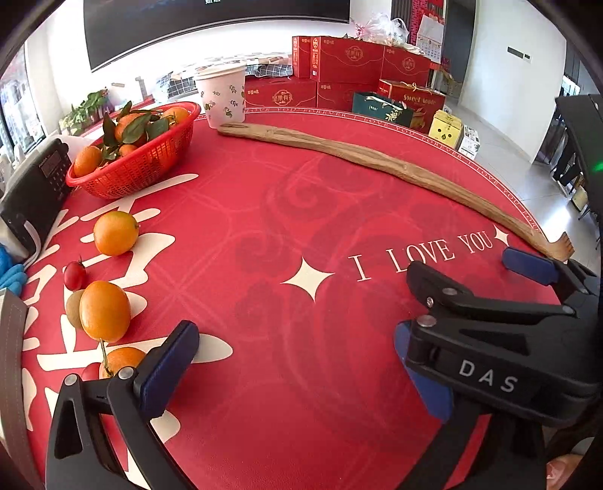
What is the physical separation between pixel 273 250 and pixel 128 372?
105 millimetres

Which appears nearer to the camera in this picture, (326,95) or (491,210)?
(491,210)

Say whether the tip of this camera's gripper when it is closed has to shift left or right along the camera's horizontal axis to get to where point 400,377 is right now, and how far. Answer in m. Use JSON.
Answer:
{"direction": "right", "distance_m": 0.052}

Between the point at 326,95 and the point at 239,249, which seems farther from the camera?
the point at 326,95

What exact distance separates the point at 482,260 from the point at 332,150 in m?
0.167

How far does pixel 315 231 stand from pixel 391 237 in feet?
0.172

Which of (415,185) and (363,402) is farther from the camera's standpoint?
(415,185)

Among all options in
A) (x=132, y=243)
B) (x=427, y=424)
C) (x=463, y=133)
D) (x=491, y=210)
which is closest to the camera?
(x=427, y=424)

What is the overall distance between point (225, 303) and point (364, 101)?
119.7cm

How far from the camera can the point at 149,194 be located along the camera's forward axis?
0.181 metres

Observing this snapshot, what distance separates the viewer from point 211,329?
4.41 inches

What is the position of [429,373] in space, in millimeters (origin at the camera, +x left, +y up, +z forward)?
(-47, -41, 64)

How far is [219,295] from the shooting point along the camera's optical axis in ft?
0.406

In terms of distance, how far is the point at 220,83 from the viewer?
0.204m

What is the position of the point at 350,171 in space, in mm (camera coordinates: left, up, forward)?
(-49, 77, 193)

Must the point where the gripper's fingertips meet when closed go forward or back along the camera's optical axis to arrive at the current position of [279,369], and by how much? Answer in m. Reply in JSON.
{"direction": "back", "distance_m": 0.029}

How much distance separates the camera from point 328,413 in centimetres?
8.8

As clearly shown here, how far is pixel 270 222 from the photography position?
0.156m

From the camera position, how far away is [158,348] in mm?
78

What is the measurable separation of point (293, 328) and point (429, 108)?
1602 mm

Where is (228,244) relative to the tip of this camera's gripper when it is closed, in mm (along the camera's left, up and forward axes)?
(43, 43, 14)

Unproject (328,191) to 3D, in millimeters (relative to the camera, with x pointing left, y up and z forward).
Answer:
(-26, 52, 176)

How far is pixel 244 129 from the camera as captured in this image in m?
0.234

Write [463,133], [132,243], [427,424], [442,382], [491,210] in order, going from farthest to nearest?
1. [463,133]
2. [491,210]
3. [132,243]
4. [427,424]
5. [442,382]

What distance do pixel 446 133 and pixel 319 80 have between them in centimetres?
72.7

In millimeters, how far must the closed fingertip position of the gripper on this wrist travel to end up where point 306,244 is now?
46

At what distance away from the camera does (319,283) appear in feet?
0.422
